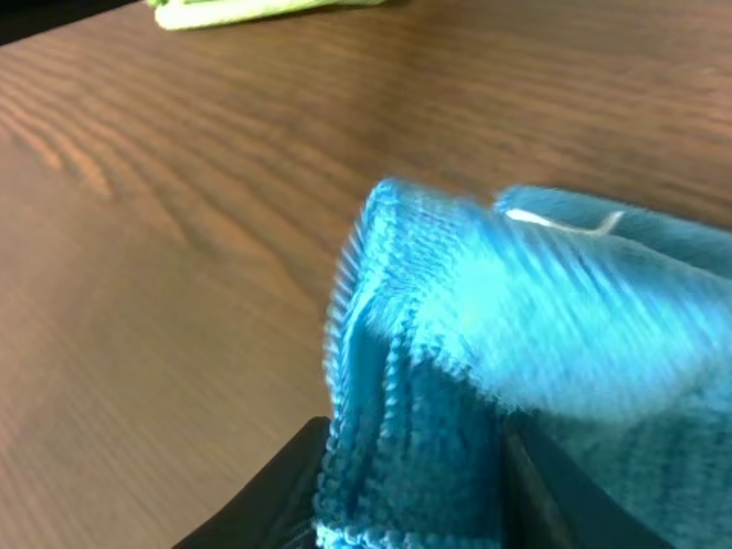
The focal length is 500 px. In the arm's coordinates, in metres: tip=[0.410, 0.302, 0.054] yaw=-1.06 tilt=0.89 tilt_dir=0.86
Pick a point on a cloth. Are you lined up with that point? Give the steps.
Cloth: pixel (691, 343)
Spot straight below the gripper: (491, 462)
Gap right in the image ≈ 0.055 m
Gap up in the image ≈ 0.025 m
Image right, in the arm's axes = (cos(yaw), sin(yaw)) = (cos(-1.06), sin(-1.06)) = (0.489, -0.872)
Image up, in the arm's axes = (-sin(yaw), cos(yaw)) = (0.872, 0.489)
Move = gap right × image right + gap up × image up = 0.055 × (0.489, -0.872) + 0.025 × (0.872, 0.489) = (0.049, -0.036) m
Target = tip + move = (0.410, 0.302) + (0.049, -0.036) = (0.459, 0.266) m
Distance to move = √(0.049² + (-0.036)²) = 0.061 m
Lined up (within 0.02 m)? 0.061 ≥ 0.02, so no
